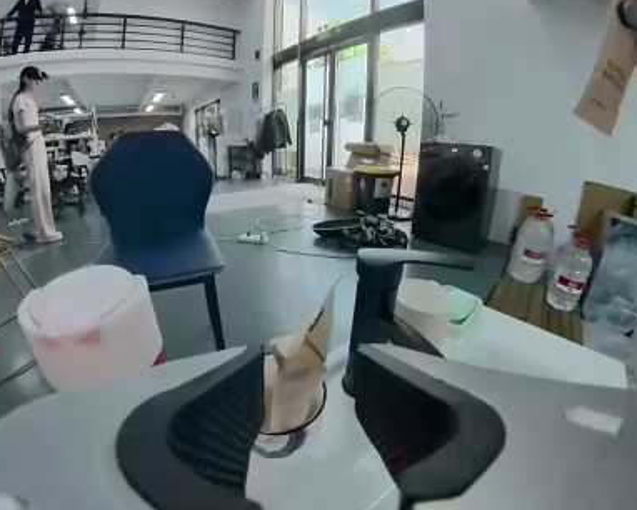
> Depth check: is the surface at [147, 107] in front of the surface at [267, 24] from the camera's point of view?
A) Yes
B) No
B) No
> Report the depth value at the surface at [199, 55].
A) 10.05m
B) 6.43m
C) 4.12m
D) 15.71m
C) 4.12m
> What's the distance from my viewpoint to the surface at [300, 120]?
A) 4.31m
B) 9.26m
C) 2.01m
A) 4.31m
